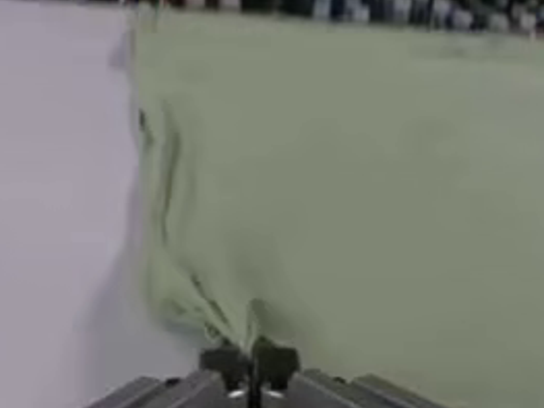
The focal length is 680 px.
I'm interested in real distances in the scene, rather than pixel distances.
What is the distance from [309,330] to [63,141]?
190 mm

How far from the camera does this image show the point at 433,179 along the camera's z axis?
42.3cm

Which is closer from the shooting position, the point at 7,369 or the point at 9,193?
the point at 7,369

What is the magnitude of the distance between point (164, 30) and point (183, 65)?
0.068 m

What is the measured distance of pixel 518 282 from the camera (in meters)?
0.353

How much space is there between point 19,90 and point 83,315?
21.2cm

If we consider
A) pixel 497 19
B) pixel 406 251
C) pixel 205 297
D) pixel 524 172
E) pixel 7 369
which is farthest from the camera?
pixel 497 19

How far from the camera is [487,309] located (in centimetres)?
33.3

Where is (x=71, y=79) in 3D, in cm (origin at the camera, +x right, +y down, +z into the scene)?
(-13.8, -8.5, 45.7)

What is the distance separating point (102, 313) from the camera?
0.289 meters

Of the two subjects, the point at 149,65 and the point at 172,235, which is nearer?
the point at 172,235

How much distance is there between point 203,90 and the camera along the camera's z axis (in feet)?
1.547

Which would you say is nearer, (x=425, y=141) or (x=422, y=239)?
(x=422, y=239)

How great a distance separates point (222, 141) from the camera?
0.418 m

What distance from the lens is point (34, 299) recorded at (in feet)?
0.947

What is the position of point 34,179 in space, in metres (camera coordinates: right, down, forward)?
(-0.130, -0.013, 0.360)

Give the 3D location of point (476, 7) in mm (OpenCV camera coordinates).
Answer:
(430, -417, 1488)

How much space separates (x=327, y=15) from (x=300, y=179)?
1.025 meters

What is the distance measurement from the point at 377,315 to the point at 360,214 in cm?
7.9

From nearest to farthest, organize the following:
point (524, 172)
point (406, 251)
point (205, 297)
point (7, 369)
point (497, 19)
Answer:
point (7, 369), point (205, 297), point (406, 251), point (524, 172), point (497, 19)

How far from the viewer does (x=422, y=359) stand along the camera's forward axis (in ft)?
0.981

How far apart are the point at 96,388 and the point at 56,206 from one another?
0.119 m

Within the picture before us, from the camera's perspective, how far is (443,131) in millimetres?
478
